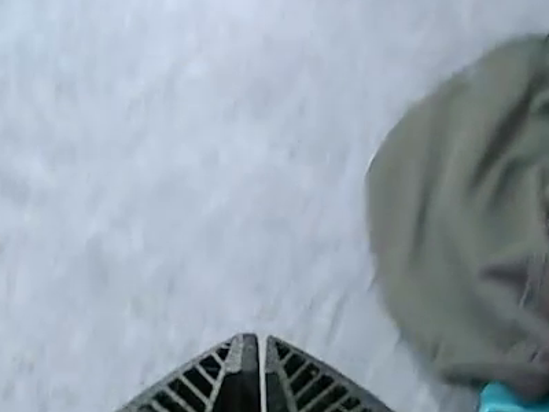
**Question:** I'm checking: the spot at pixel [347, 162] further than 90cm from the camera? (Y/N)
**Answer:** N

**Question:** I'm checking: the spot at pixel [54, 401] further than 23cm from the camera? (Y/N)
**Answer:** Y

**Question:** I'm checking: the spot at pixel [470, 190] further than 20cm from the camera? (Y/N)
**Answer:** Y

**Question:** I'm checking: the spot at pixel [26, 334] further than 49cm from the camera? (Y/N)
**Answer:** N

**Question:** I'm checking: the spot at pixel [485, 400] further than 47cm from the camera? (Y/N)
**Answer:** N

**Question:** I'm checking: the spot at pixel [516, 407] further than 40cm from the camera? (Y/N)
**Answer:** N

